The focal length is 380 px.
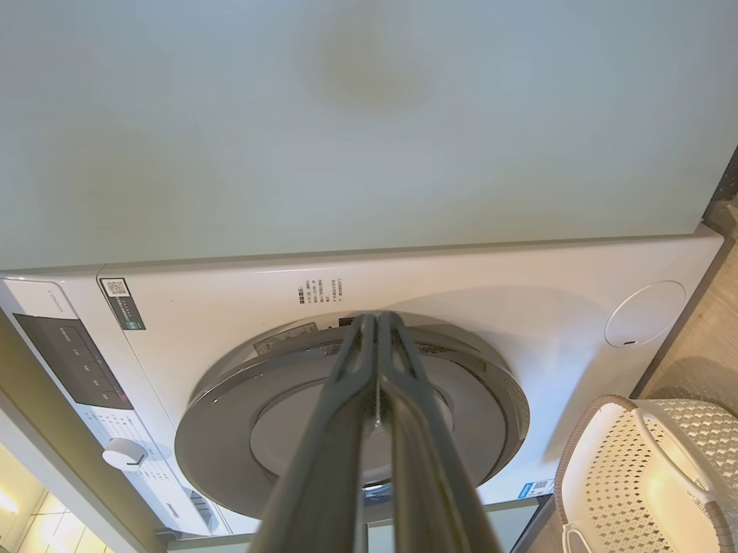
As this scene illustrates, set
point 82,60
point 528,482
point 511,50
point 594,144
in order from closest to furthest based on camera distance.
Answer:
point 82,60 → point 511,50 → point 594,144 → point 528,482

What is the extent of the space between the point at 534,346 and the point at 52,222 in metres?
0.52

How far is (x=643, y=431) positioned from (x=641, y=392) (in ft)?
0.81

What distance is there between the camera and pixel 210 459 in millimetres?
471

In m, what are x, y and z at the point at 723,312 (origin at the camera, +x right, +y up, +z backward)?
(0.453, -0.047, -0.450)

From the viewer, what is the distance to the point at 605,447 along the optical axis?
1.788ft

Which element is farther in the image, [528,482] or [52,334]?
[528,482]

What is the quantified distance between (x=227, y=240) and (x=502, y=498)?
2.392 ft

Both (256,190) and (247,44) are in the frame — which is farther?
(256,190)

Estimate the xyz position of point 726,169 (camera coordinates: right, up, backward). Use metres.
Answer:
(0.385, 0.116, -0.376)

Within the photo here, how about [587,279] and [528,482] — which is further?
[528,482]

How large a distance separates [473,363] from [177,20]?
40.2cm

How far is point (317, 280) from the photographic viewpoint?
0.38 meters

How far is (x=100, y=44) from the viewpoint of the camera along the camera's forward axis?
244 millimetres

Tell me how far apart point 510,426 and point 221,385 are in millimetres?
377

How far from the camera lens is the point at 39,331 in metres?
0.36

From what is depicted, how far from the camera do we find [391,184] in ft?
1.09

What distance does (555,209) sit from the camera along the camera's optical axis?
1.196 feet

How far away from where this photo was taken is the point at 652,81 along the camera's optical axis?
1.010 feet

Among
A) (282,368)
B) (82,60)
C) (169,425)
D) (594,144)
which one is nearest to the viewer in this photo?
(82,60)

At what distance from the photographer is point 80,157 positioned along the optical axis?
0.28 m

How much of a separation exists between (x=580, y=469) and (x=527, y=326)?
0.30m

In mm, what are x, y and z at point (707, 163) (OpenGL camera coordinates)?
(345, 116, -358)
